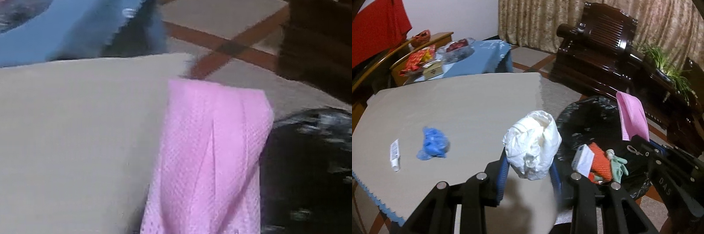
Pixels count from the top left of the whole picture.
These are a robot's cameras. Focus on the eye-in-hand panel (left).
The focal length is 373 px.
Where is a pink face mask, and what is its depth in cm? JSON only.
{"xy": [210, 183], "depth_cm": 11.6}
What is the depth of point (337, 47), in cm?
115.3
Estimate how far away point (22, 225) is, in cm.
36.6
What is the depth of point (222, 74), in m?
1.456
